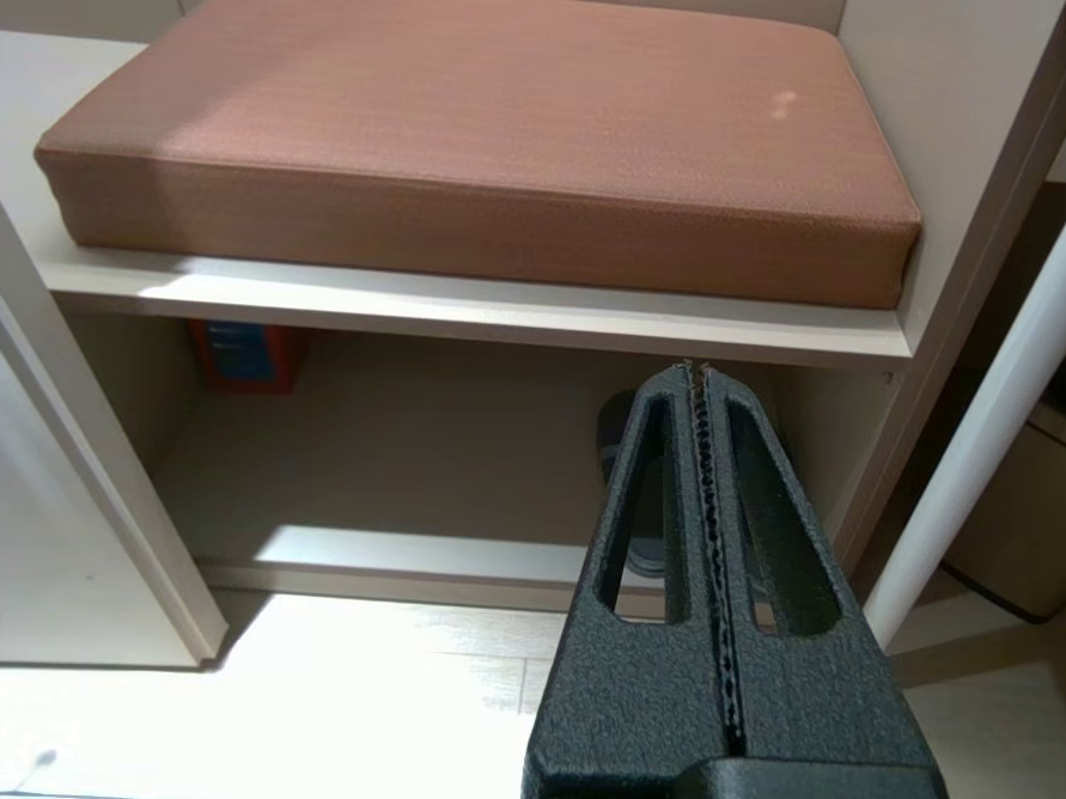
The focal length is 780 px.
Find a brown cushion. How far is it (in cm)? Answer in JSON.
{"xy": [495, 139], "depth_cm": 60.9}
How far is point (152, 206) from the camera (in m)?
0.59
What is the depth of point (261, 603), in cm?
87.1
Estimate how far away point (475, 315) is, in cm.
60.3
